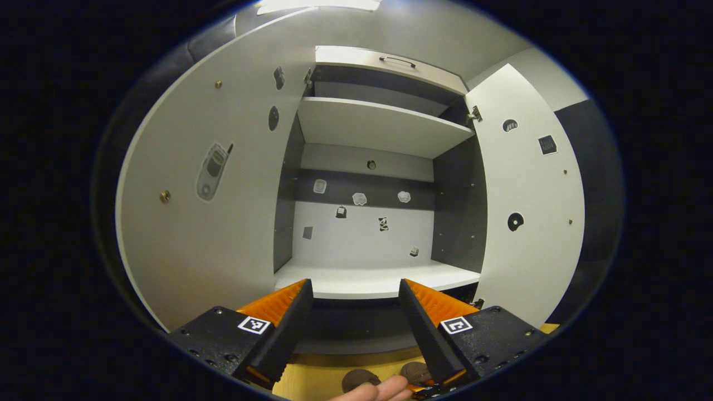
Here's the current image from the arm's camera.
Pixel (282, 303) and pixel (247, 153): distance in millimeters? That's roughly 156 millimeters.
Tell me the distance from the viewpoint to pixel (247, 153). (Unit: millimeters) Approximately 148 millimeters.
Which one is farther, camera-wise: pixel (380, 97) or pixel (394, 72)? Probably pixel (380, 97).
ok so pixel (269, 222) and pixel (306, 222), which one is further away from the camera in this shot It's pixel (306, 222).
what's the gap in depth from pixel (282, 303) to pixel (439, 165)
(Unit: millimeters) 481 millimeters farther.
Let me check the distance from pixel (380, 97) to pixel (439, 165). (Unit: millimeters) Looks like 339 millimeters.
